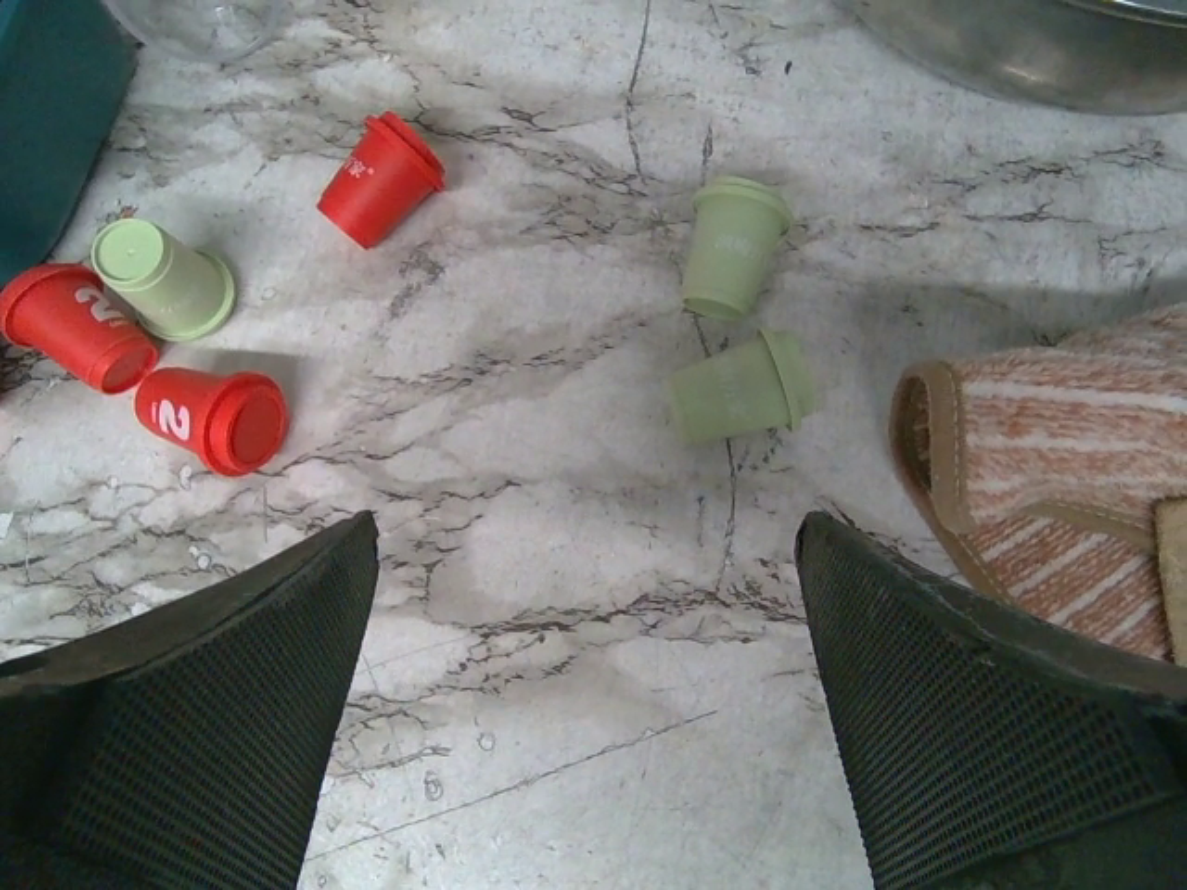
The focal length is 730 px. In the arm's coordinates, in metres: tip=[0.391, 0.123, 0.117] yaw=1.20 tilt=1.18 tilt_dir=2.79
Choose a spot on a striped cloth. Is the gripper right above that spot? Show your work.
Striped cloth: pixel (1035, 455)
Spot straight below the gripper: (595, 594)
Gap right in the image ≈ 0.121 m
Gap up in the image ≈ 0.029 m
Image right, in the arm's axes = (cos(yaw), sin(yaw)) = (cos(1.20), sin(1.20)) = (0.362, 0.932)
Image up, in the arm's axes = (-sin(yaw), cos(yaw)) = (-0.932, 0.362)
Move = gap right × image right + gap up × image up = 0.121 × (0.362, 0.932) + 0.029 × (-0.932, 0.362) = (0.017, 0.123) m
Target = tip + move = (0.391, 0.123) + (0.017, 0.123) = (0.408, 0.246) m
Distance to move = √(0.017² + 0.123²) = 0.124 m
Lined up (within 0.02 m)? 0.124 ≥ 0.02, so no
